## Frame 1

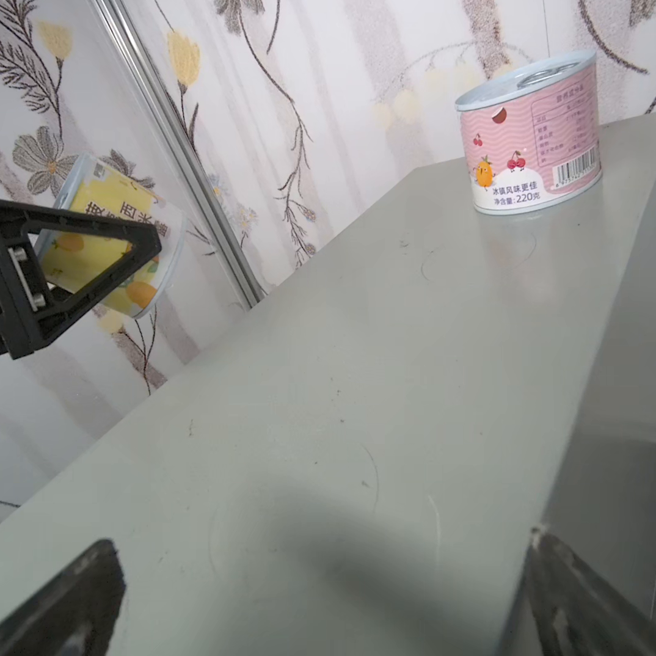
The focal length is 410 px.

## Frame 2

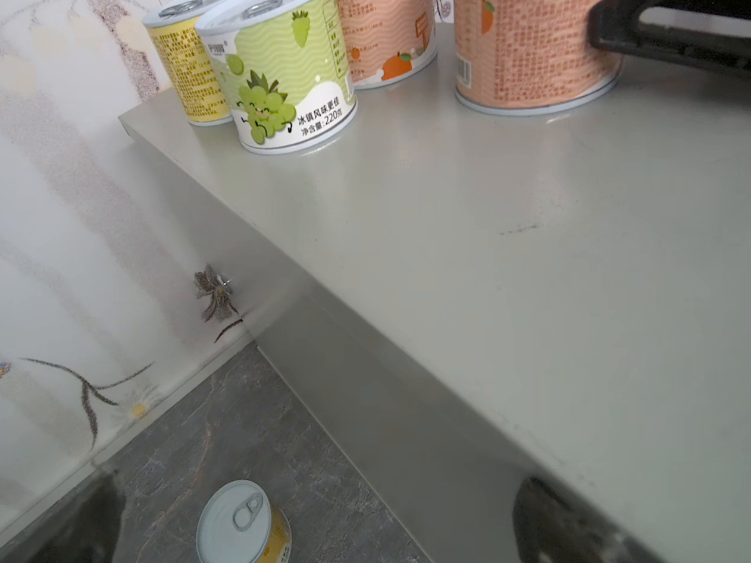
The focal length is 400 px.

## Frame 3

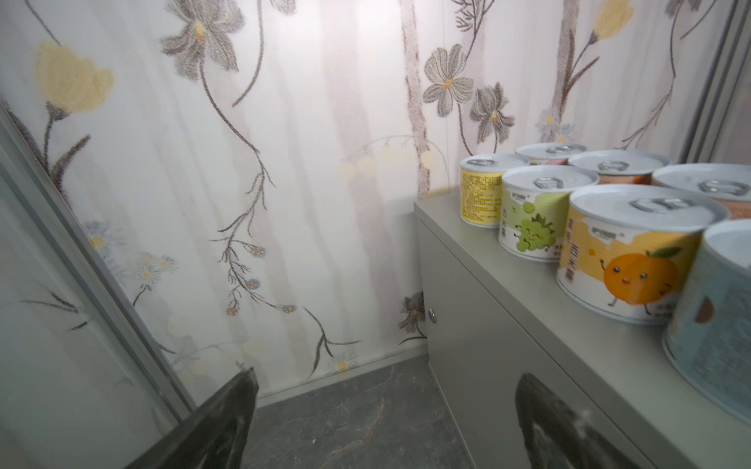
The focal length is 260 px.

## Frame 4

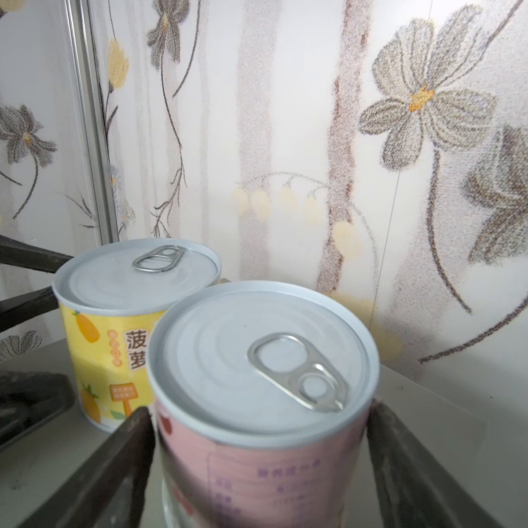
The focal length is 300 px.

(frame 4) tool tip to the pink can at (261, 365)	0.7 in
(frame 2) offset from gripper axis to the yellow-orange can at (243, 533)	left by 2.6 in, then down by 11.3 in
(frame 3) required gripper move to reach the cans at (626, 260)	right by 5.7 in, then up by 0.2 in, then forward by 2.6 in
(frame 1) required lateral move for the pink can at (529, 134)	right
